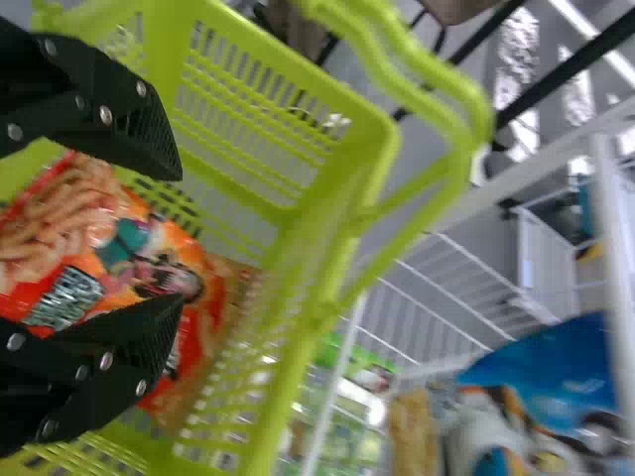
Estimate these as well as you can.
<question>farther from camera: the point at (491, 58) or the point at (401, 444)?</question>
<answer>point at (491, 58)</answer>
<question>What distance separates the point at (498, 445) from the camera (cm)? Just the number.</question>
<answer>31.5</answer>
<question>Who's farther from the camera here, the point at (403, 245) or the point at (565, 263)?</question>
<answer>point at (565, 263)</answer>
